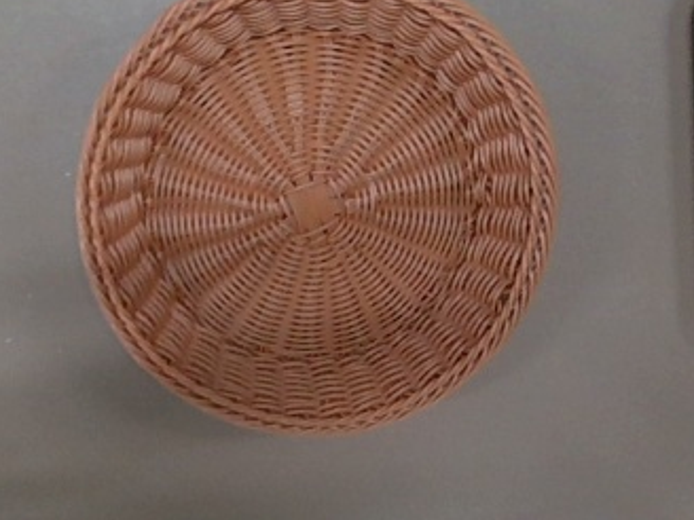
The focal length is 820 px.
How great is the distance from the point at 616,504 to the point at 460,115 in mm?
327

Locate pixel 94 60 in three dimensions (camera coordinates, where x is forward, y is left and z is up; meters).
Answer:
(0.521, 0.162, 0.127)

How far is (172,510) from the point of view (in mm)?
596

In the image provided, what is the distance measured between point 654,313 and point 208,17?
372 mm

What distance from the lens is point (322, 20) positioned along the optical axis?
509 millimetres

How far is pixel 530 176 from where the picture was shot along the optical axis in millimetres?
518

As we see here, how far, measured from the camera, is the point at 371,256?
561 mm

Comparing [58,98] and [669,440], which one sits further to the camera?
[669,440]

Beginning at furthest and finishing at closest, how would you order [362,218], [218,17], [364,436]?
[364,436]
[362,218]
[218,17]

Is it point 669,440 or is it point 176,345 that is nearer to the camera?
point 176,345

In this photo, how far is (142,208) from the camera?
52.8 cm

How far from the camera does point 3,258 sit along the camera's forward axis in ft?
1.77

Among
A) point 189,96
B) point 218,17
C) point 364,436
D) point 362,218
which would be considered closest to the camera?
point 218,17

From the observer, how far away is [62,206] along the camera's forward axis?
53.8cm

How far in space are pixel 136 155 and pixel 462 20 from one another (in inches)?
8.23

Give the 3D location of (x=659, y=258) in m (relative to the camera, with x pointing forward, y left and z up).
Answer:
(0.599, -0.216, -0.001)

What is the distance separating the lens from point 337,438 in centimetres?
60.0

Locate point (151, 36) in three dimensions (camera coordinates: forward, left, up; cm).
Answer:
(46.6, 11.1, 12.5)

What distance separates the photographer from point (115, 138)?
0.49 m

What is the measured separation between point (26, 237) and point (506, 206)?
0.32 metres

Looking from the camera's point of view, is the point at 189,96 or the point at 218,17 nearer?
the point at 218,17

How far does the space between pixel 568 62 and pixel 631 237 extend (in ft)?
0.42
